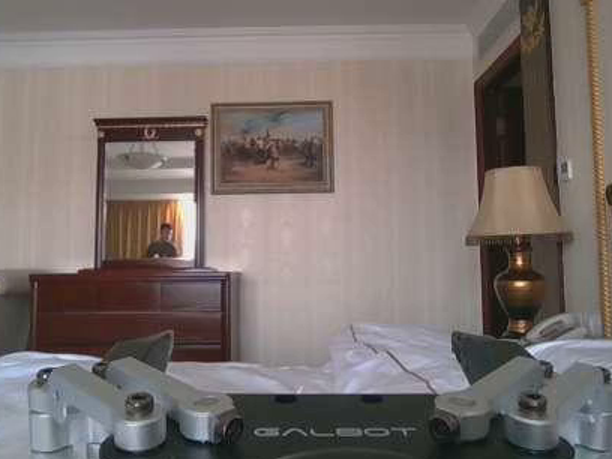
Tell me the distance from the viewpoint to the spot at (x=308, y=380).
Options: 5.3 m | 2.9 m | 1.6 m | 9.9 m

1.6 m

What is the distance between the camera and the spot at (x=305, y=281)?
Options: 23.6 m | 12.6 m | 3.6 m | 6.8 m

3.6 m

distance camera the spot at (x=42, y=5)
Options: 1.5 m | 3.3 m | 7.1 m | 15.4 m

3.3 m

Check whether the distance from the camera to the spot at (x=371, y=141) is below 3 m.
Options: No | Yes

No

